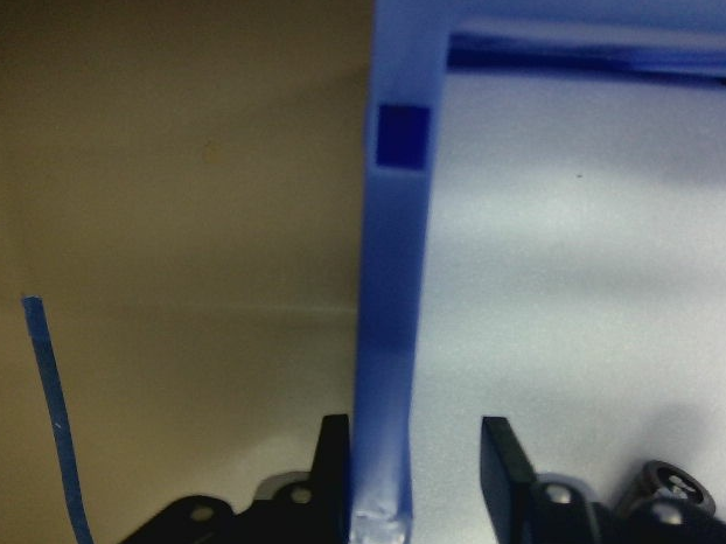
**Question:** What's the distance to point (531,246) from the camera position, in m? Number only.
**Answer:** 0.215

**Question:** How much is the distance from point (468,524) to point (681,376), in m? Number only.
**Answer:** 0.116

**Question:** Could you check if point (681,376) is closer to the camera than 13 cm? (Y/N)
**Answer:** N

